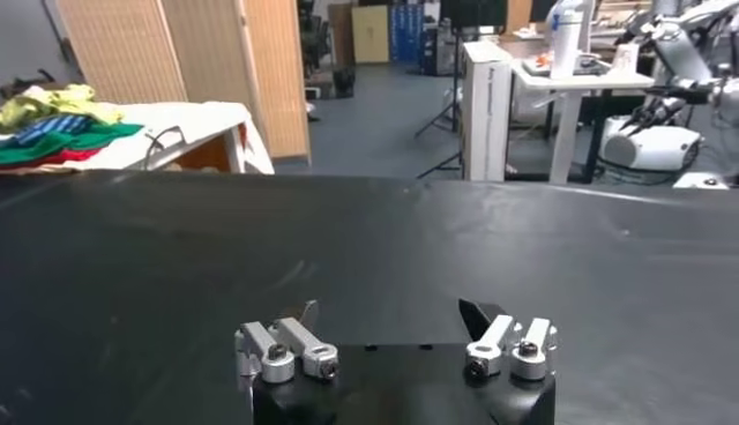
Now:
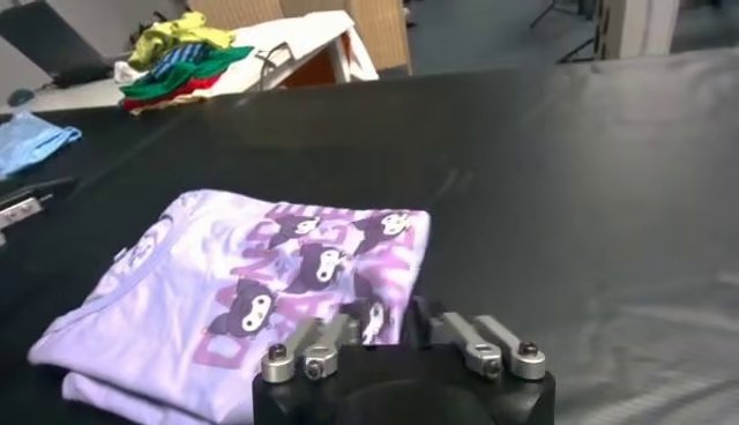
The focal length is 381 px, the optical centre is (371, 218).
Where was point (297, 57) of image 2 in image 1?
[188, 141]
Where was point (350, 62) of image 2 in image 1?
[245, 150]
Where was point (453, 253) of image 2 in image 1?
hidden
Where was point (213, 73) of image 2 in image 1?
[91, 146]
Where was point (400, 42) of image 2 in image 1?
[301, 133]
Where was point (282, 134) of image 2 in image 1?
[154, 215]
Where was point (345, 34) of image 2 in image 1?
[242, 125]
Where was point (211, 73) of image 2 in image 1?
[90, 146]
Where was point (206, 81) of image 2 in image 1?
[81, 153]
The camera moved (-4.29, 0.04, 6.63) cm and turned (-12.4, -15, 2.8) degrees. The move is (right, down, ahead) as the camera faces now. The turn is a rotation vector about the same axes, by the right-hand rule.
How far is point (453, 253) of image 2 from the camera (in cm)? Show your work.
Match in image 1: hidden, so can't triangulate
Estimated depth ≈ 29.8 cm
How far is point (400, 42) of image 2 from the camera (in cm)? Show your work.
Match in image 1: (301, 133)
Lens distortion: small
Without the rotation = (301, 133) rotated by (12.4, 15, -2.8) degrees = (394, 44)
Parallax in x = 394 - 400 = -6 px, too small to triangulate
Estimated depth ≈ 255.2 cm
